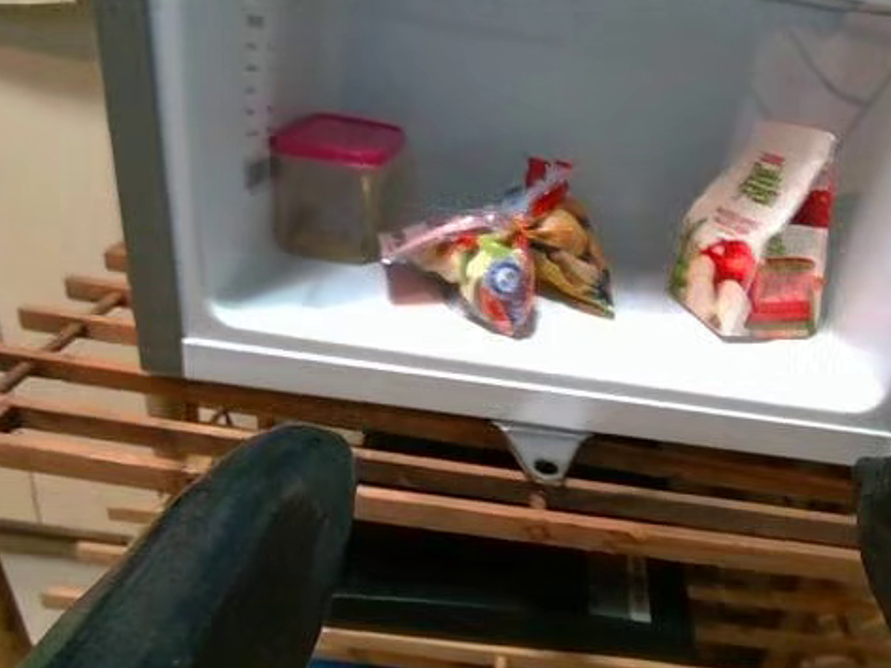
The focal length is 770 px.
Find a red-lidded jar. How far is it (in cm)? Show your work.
Location: (333, 187)
Opposite edges: (268, 177), (386, 196)
Span in the image = sqrt((386 - 268)^2 + (196 - 177)^2) = 120 px
Physical span ≈ 6.6 cm
Depth = focal length * physical span / span in the image = 770 * 6.6 / 120 = 42.4 cm
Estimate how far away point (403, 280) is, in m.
0.452
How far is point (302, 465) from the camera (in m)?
0.082
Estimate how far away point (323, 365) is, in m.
0.387
